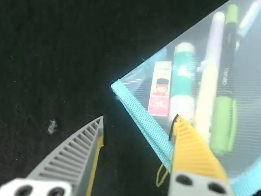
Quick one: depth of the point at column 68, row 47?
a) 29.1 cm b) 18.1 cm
b) 18.1 cm

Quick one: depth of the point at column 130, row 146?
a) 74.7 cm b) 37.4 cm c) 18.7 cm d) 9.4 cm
c) 18.7 cm

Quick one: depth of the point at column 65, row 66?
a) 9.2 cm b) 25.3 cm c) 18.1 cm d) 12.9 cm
c) 18.1 cm

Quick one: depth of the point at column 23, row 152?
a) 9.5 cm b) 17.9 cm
b) 17.9 cm

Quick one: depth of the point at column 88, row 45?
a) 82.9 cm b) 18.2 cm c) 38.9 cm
b) 18.2 cm

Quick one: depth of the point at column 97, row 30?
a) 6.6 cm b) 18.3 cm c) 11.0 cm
b) 18.3 cm

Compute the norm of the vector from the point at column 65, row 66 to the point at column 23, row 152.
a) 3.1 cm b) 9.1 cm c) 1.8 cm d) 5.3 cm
b) 9.1 cm

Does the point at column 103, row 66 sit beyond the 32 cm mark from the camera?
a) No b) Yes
a) No

